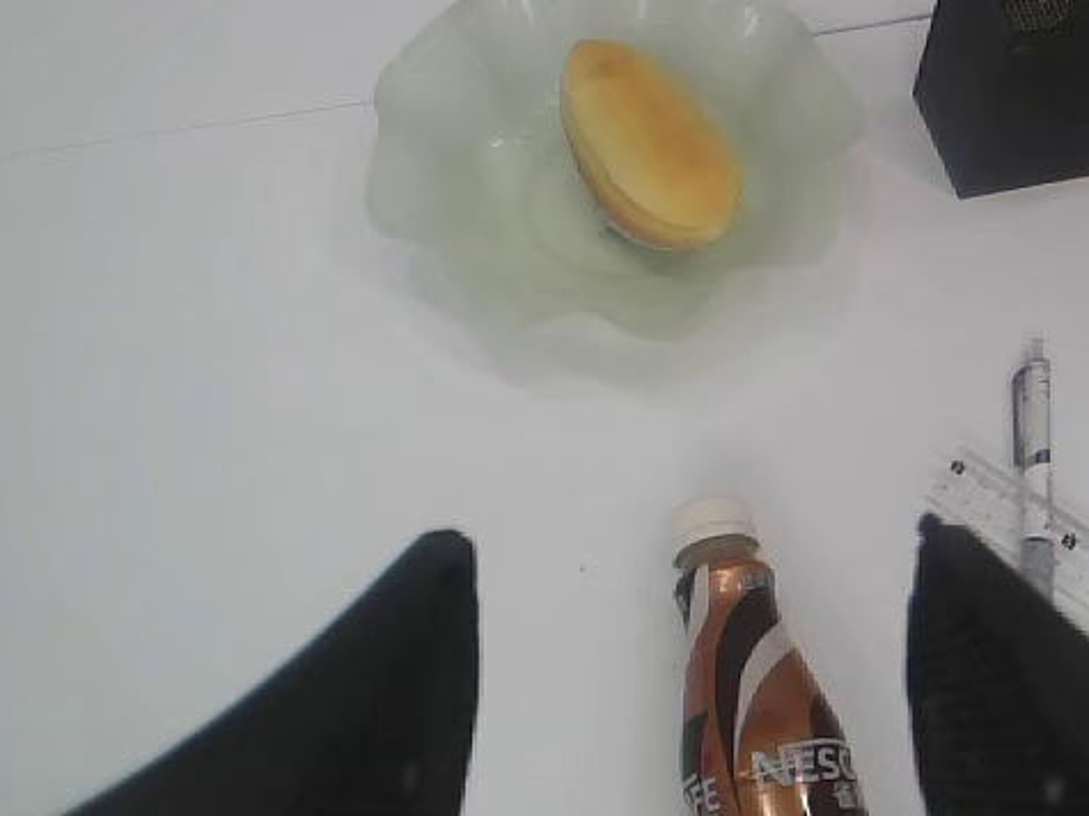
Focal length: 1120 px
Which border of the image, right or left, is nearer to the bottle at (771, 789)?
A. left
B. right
B
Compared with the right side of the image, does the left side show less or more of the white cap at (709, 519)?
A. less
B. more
A
